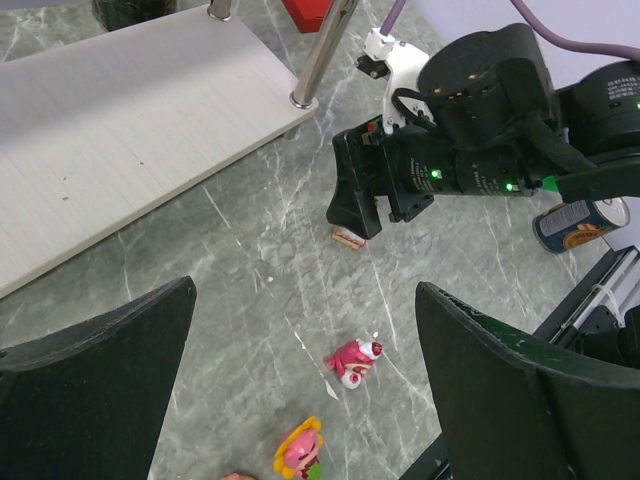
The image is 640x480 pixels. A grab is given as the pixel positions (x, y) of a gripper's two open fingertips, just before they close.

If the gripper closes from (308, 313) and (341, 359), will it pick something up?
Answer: No

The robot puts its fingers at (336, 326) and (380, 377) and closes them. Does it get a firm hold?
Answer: Yes

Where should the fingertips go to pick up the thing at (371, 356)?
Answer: [[345, 332], [362, 385]]

